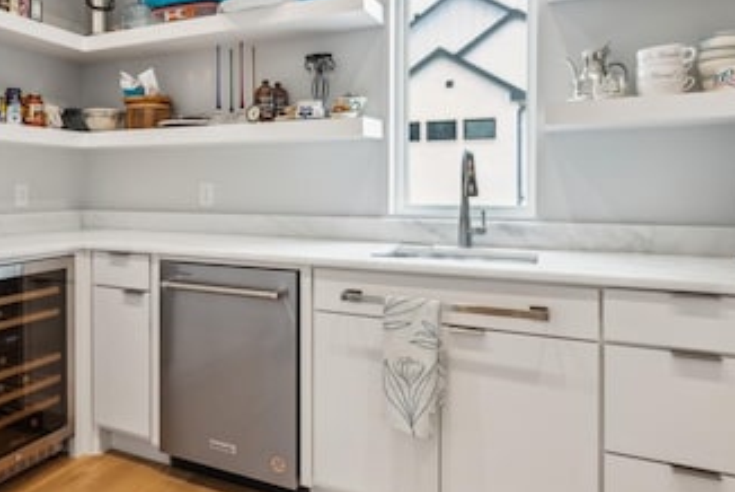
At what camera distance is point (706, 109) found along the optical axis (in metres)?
1.95

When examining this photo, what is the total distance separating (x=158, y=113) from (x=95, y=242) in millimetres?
742

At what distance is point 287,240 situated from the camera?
2.63 meters

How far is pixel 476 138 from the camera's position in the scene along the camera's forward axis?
8.58ft

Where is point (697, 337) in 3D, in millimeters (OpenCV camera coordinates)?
(791, 214, 1738)

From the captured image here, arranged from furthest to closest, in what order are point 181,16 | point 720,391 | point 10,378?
1. point 181,16
2. point 10,378
3. point 720,391

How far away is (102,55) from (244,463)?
207 centimetres

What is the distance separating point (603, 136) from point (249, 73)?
1479 millimetres

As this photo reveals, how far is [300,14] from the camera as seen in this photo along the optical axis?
2293mm

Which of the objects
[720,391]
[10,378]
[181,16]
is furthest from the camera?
[181,16]

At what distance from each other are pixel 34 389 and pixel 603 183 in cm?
226

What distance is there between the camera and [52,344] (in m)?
2.23

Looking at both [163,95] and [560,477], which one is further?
[163,95]

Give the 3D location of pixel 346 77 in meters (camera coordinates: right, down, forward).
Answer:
(-0.11, -0.74, 2.60)

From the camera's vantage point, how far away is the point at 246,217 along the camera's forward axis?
109 inches

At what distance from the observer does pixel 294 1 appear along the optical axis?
2319 mm

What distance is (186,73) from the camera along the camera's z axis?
2812 mm

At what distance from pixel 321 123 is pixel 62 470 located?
173 centimetres

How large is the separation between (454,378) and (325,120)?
1065 millimetres

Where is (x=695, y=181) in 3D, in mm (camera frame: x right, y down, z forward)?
(1049, -232, 2261)

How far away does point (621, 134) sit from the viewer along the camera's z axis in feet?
7.57

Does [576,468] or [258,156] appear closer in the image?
[576,468]

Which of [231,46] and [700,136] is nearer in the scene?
[700,136]
